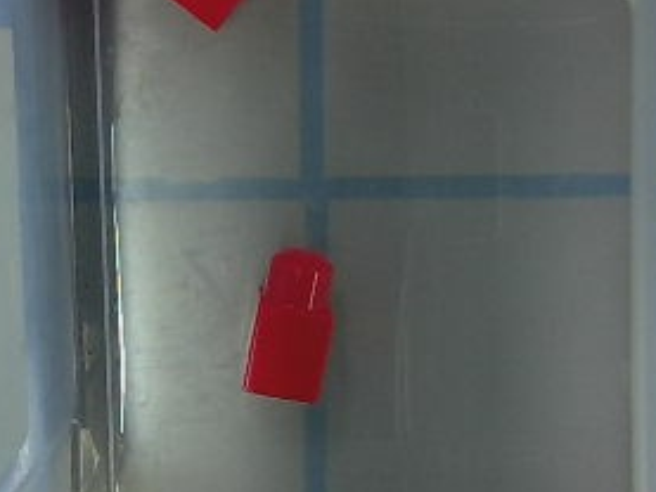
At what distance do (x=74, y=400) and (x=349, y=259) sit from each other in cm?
13.2

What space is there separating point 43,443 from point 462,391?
178 mm

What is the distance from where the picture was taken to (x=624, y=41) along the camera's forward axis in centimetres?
45.8

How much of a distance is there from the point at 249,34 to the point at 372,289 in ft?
0.392

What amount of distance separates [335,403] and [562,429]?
0.326ft

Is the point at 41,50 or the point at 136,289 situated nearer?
the point at 41,50

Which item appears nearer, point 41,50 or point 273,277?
point 41,50

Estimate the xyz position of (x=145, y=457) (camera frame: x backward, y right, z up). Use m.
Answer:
(-0.477, -0.079, -0.092)

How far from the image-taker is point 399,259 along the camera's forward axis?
469mm

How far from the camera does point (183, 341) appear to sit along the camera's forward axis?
0.468 m

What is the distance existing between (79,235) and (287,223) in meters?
0.088

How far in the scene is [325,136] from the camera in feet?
1.495

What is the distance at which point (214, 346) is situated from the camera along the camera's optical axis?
0.469 meters

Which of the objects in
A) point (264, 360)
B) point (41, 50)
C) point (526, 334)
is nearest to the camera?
point (41, 50)

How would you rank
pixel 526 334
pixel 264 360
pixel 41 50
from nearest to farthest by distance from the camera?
pixel 41 50 → pixel 264 360 → pixel 526 334

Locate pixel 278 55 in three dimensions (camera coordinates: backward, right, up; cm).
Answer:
(-44.7, -2.0, 7.8)

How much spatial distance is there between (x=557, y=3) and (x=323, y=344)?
16.9 cm

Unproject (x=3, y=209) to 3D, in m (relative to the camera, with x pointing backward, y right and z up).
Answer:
(-0.366, -0.110, 0.012)

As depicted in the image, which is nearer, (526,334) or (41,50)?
(41,50)

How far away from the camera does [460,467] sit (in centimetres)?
48.9

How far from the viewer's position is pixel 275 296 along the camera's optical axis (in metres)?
0.454

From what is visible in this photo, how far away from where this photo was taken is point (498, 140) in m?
0.462

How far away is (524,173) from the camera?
0.466 meters
